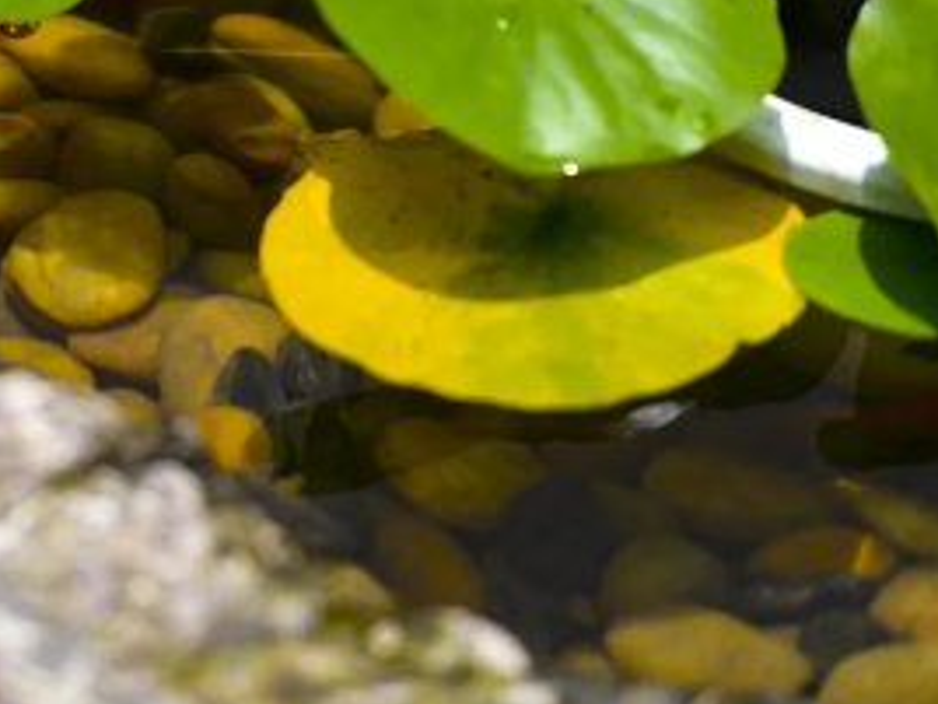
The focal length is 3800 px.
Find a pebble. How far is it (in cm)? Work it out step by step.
Location: (708, 653)
Opposite edges: (607, 635), (810, 670)
Span in the image = sqrt((810 - 607)^2 + (670 - 635)^2) = 206 px
Actual span ≈ 4.2 cm
Depth = focal length * actual span / span in the image = 3800 * 4.2 / 206 = 77.5 cm
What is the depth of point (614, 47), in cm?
80.4
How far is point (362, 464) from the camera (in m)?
0.816
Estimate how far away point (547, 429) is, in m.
0.822
